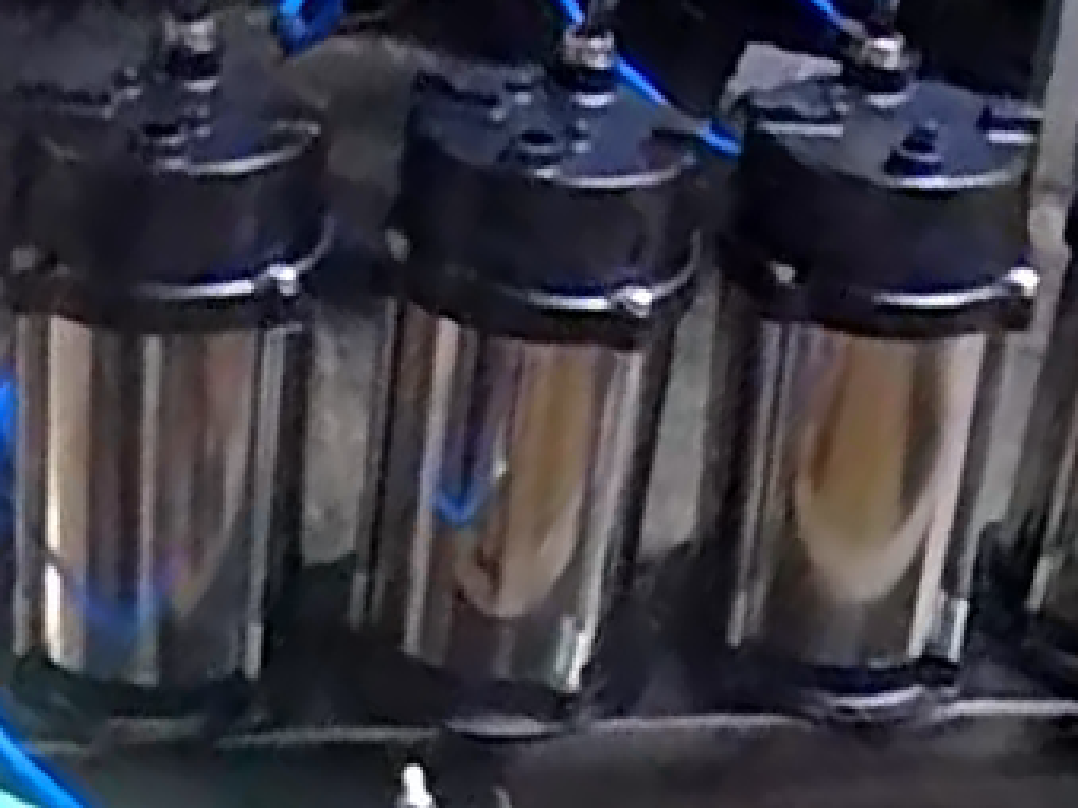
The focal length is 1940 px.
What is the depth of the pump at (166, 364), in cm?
79.0
